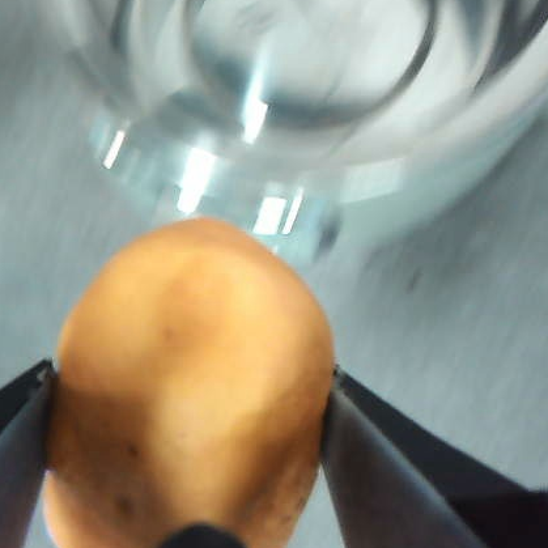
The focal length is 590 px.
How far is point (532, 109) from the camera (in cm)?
21.6
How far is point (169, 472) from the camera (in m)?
0.093
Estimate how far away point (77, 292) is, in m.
0.367
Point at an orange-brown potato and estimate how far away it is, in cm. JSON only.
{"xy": [196, 357], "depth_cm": 9.8}
